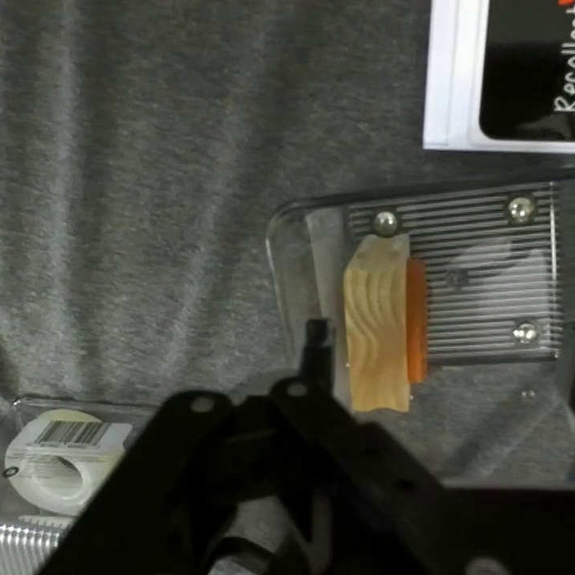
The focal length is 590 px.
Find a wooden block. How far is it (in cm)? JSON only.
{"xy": [378, 328], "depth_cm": 19.0}
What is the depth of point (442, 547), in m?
0.07
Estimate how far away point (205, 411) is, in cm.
11.0
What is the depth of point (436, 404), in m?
0.26
